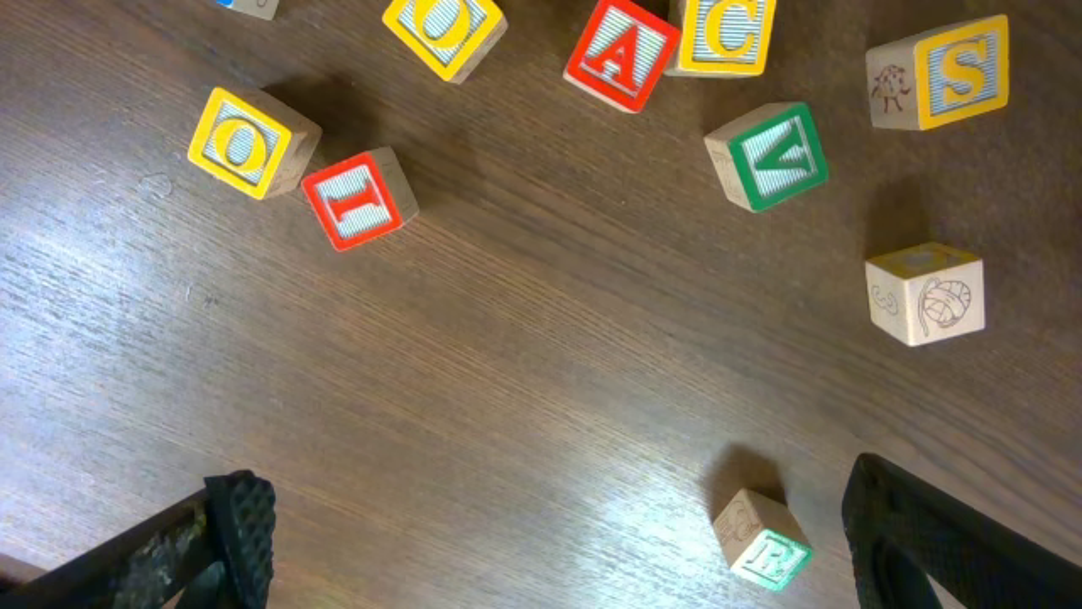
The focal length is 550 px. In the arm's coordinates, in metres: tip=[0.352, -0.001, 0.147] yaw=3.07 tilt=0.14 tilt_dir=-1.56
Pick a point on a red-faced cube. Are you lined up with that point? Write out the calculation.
Red-faced cube: pixel (629, 41)
Spot straight below the gripper: (544, 270)
Error right in the picture ≈ 0.028 m
Error up in the picture ≈ 0.089 m
Picture right, in the arm's axes = (cos(yaw), sin(yaw)) = (cos(3.07), sin(3.07)) = (-0.997, 0.072)
Picture up, in the arm's axes = (-sin(yaw), cos(yaw)) = (-0.072, -0.997)
Move = error right × picture right + error up × picture up = 0.028 × (-0.997, 0.072) + 0.089 × (-0.072, -0.997) = (-0.034, -0.087) m
Target = tip + move = (0.352, -0.001) + (-0.034, -0.087) = (0.318, -0.088) m
Distance to move = √((-0.034)² + (-0.087)²) = 0.093 m
Lined up (within 0.02 m)? 0.093 ≥ 0.02, so no
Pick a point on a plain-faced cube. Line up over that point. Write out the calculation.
Plain-faced cube: pixel (756, 530)
Spot straight below the gripper: (544, 270)
Error right in the picture ≈ 0.101 m
Error up in the picture ≈ -0.119 m
Picture right, in the arm's axes = (cos(yaw), sin(yaw)) = (cos(3.07), sin(3.07)) = (-0.997, 0.072)
Picture up, in the arm's axes = (-sin(yaw), cos(yaw)) = (-0.072, -0.997)
Move = error right × picture right + error up × picture up = 0.101 × (-0.997, 0.072) + (-0.119) × (-0.072, -0.997) = (-0.092, 0.126) m
Target = tip + move = (0.352, -0.001) + (-0.092, 0.126) = (0.260, 0.125) m
Distance to move = √((-0.092)² + 0.126²) = 0.156 m
Already lined up (within 0.02 m)? 0.156 ≥ 0.02, so no
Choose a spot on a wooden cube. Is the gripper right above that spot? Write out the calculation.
Wooden cube: pixel (940, 70)
Spot straight below the gripper: (544, 270)
Error right in the picture ≈ 0.136 m
Error up in the picture ≈ 0.081 m
Picture right, in the arm's axes = (cos(yaw), sin(yaw)) = (cos(3.07), sin(3.07)) = (-0.997, 0.072)
Picture up, in the arm's axes = (-sin(yaw), cos(yaw)) = (-0.072, -0.997)
Move = error right × picture right + error up × picture up = 0.136 × (-0.997, 0.072) + 0.081 × (-0.072, -0.997) = (-0.141, -0.071) m
Target = tip + move = (0.352, -0.001) + (-0.141, -0.071) = (0.211, -0.072) m
Distance to move = √((-0.141)² + (-0.071)²) = 0.158 m
Lined up (within 0.02 m)? 0.158 ≥ 0.02, so no
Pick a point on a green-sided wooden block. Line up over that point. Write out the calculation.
Green-sided wooden block: pixel (765, 149)
Spot straight below the gripper: (544, 270)
Error right in the picture ≈ 0.079 m
Error up in the picture ≈ 0.054 m
Picture right, in the arm's axes = (cos(yaw), sin(yaw)) = (cos(3.07), sin(3.07)) = (-0.997, 0.072)
Picture up, in the arm's axes = (-sin(yaw), cos(yaw)) = (-0.072, -0.997)
Move = error right × picture right + error up × picture up = 0.079 × (-0.997, 0.072) + 0.054 × (-0.072, -0.997) = (-0.083, -0.048) m
Target = tip + move = (0.352, -0.001) + (-0.083, -0.048) = (0.269, -0.049) m
Distance to move = √((-0.083)² + (-0.048)²) = 0.096 m
Already lined up (within 0.02 m)? 0.096 ≥ 0.02, so no
